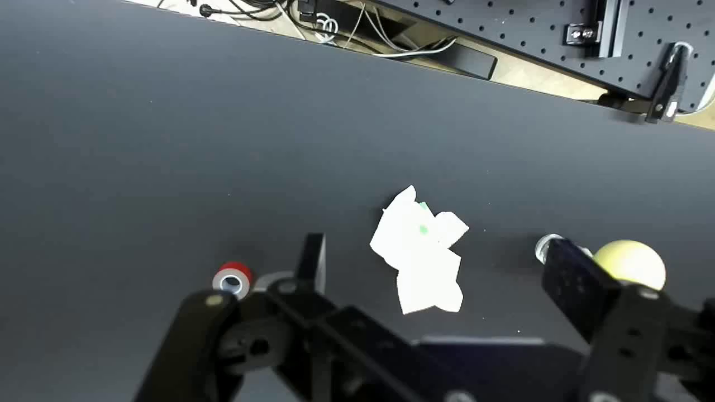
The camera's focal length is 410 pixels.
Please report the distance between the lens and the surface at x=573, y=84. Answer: 62.0 cm.
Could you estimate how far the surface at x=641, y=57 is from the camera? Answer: 55.2 cm.
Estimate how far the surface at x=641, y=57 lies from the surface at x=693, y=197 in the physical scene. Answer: 24.6 cm.
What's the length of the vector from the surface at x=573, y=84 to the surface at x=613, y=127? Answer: 8.7 cm.
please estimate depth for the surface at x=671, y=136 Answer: 60.2 cm.
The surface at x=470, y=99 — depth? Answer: 56.0 cm.
